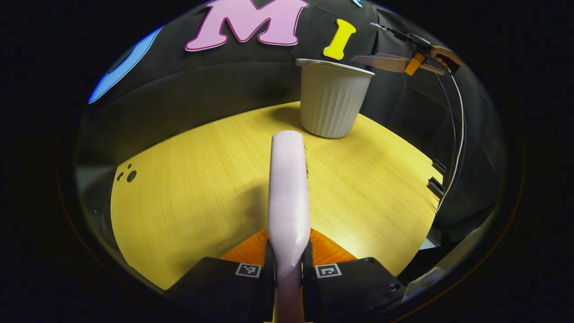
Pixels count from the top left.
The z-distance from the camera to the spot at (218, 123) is 44.7 centimetres.
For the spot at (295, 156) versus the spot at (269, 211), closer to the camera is the spot at (269, 211).
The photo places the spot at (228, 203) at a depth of 24.9 centimetres.
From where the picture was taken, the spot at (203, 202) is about 24.4 centimetres away.
